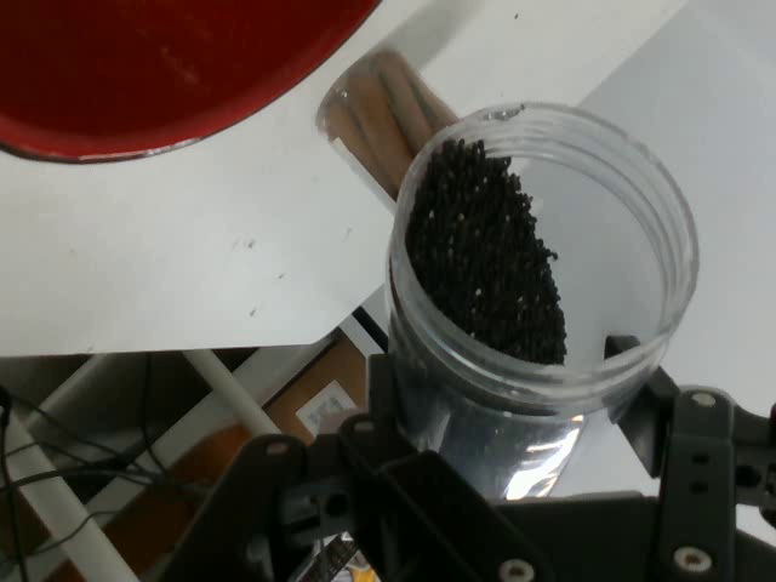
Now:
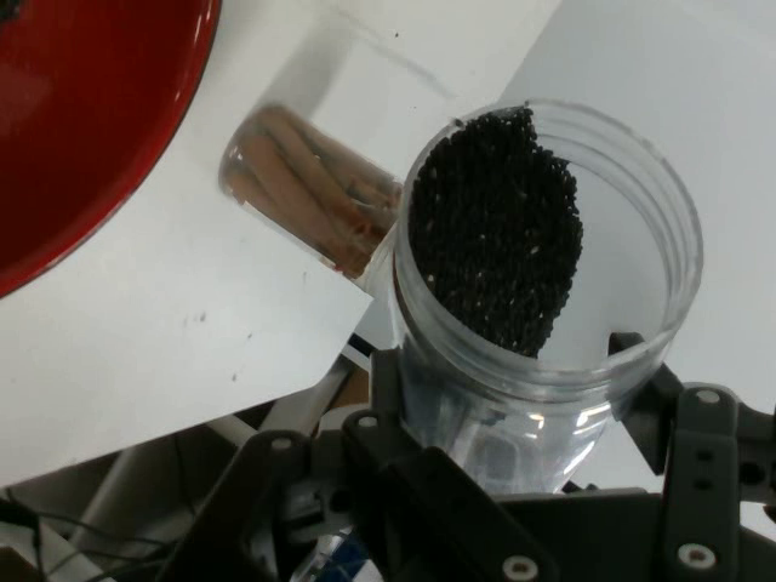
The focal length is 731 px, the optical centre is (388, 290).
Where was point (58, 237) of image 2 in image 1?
[206, 113]
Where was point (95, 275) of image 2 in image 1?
[178, 170]
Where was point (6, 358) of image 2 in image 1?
[73, 227]
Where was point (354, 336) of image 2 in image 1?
[360, 308]
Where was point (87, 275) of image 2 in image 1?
[172, 168]
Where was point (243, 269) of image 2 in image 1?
[300, 208]
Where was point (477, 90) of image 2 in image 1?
[556, 97]
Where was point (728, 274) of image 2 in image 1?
[736, 344]
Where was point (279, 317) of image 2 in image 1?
[311, 266]
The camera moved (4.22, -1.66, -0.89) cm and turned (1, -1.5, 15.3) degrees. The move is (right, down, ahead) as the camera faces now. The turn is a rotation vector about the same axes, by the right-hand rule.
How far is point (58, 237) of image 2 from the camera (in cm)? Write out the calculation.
Same point in image 1: (206, 113)
Lens distortion: small
Corrected for the turn = (206, 113) rotated by (-1, 1.5, -15.3) degrees = (189, 179)
Parallax in x = 189 - 58 = 131 px
Pixels from centre = 189 - 388 = -199 px
Depth = (focal length * move right - pixels from centre * move ahead) / parallax = (731 * 4.22 - (-199) * (-0.89)) / 131 = (3084.82 - 177.11) / 131 = 2907.71 / 131 = 22.2 cm
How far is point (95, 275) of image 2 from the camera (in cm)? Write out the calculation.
Same point in image 1: (178, 170)
Lens distortion: small
Corrected for the turn = (178, 170) rotated by (-1, 1.5, -15.3) degrees = (177, 240)
Parallax in x = 177 - 95 = 82 px
Pixels from centre = 177 - 388 = -211 px
Depth = (focal length * move right - pixels from centre * move ahead) / parallax = (731 * 4.22 - (-211) * (-0.89)) / 82 = (3084.82 - 187.79) / 82 = 2897.03 / 82 = 35.3 cm
